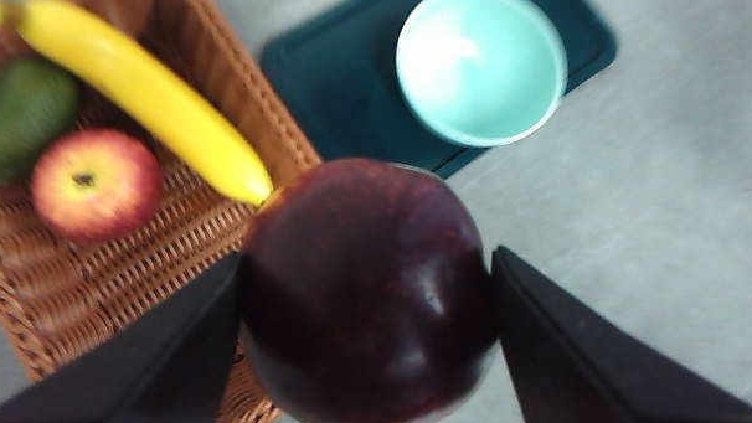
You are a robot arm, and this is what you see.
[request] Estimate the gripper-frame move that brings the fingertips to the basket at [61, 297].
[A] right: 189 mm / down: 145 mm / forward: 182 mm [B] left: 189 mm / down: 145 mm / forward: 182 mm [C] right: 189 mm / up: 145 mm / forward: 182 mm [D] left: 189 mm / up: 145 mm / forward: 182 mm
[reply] B
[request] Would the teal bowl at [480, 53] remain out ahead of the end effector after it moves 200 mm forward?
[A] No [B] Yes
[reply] B
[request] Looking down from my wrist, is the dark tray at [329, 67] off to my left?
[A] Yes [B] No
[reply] A
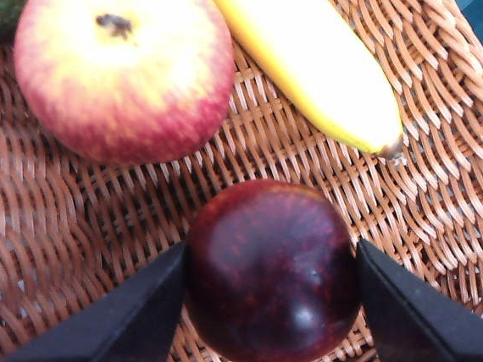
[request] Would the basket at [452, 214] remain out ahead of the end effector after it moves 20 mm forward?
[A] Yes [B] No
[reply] A
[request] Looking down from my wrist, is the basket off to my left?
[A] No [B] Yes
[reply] A
